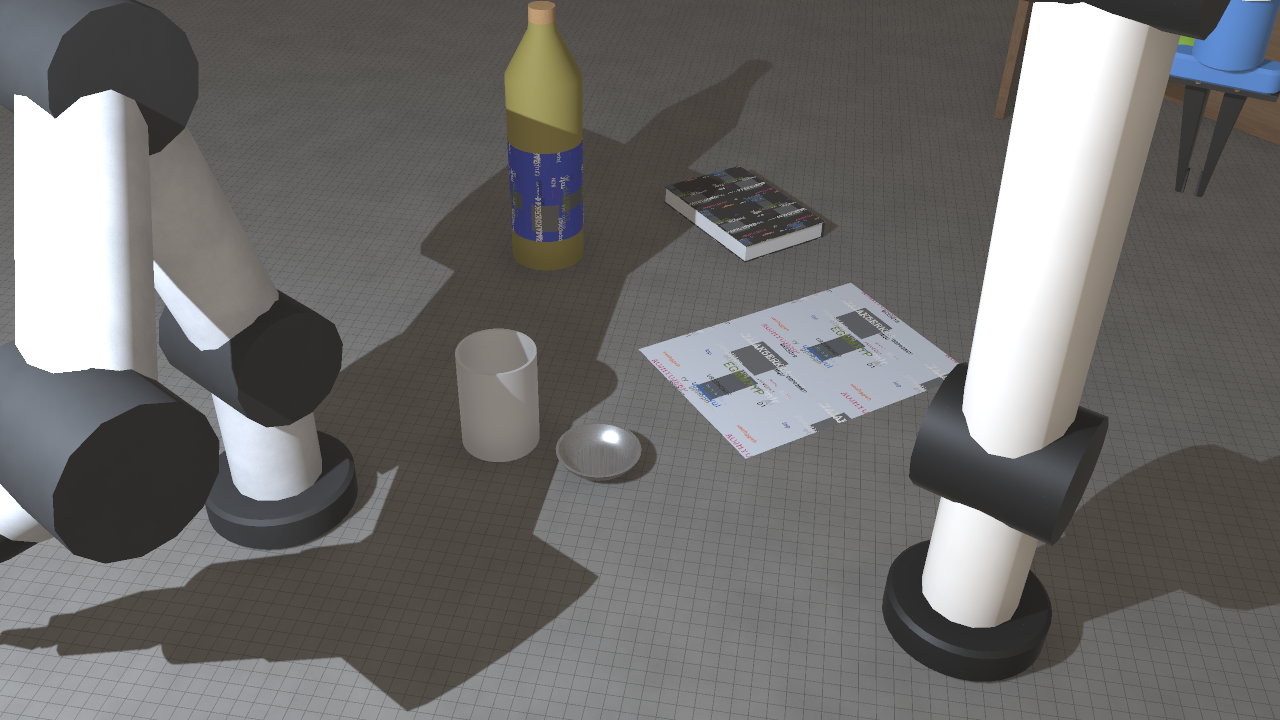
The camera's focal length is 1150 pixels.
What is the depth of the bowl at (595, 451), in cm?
110.9
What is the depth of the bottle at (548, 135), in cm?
131.9
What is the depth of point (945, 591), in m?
0.911
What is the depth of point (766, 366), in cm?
125.3
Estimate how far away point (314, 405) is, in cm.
97.0
